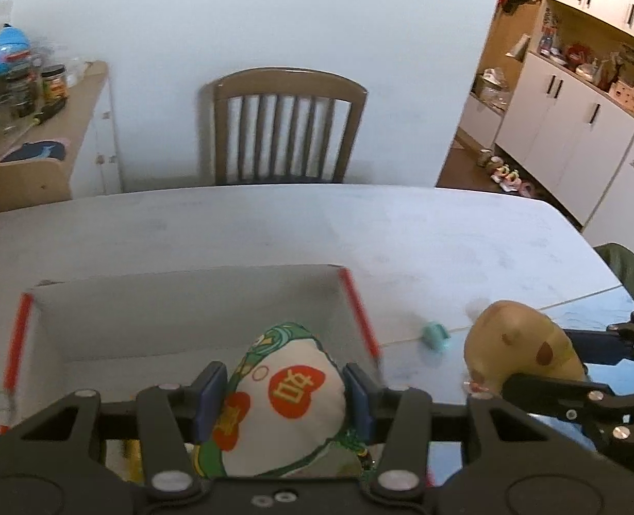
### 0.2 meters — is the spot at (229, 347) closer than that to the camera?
Nope

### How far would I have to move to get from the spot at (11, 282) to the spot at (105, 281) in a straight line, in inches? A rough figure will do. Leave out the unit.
9

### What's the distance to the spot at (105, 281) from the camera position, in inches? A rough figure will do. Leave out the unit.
11

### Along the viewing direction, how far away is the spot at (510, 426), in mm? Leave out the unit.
78

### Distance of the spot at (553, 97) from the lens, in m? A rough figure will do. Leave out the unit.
2.00

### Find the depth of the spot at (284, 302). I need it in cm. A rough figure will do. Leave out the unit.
34

